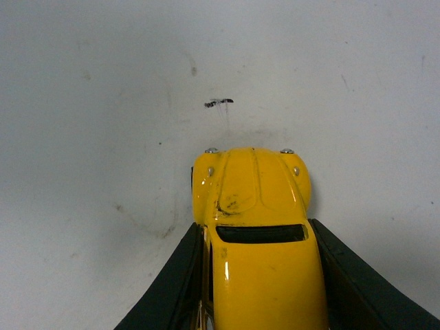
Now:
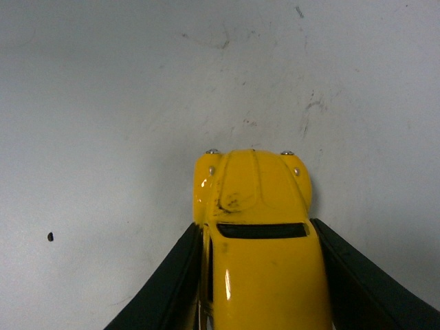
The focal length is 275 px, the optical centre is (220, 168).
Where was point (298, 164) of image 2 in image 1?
moved
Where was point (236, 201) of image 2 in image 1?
moved
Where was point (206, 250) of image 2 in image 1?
moved
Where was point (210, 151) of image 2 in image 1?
moved
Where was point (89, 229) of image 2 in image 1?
out of view
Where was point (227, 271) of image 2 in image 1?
moved
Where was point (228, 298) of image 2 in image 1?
moved
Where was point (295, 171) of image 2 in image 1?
moved
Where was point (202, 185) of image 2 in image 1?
moved
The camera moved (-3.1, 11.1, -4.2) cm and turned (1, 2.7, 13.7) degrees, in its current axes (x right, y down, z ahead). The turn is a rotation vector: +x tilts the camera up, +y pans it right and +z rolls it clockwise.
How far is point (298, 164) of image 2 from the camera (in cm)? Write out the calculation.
Match in image 1: it moved, so can't triangulate
Depth by eye: about 10.9 cm
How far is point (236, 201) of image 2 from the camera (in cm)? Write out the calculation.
Match in image 1: it moved, so can't triangulate
Depth by eye: about 9.3 cm
